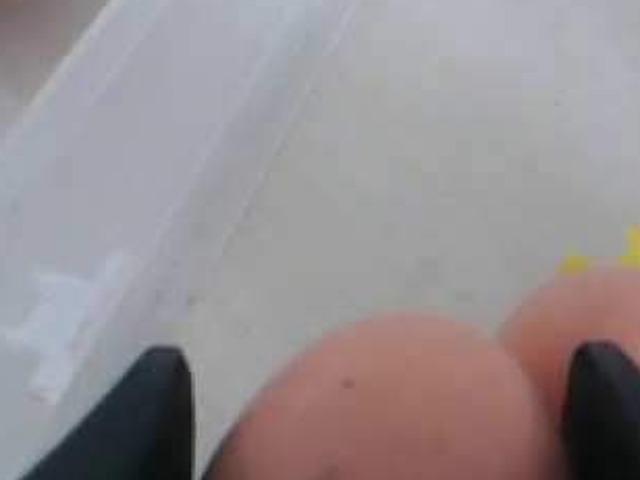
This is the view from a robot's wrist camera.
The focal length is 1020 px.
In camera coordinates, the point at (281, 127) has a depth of twenty-six centimetres.
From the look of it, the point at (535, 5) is twenty-eight centimetres from the camera.
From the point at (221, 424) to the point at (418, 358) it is twelve centimetres.
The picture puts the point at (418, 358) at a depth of ten centimetres.
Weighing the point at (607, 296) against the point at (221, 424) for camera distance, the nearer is the point at (607, 296).
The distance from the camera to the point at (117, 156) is twenty centimetres.
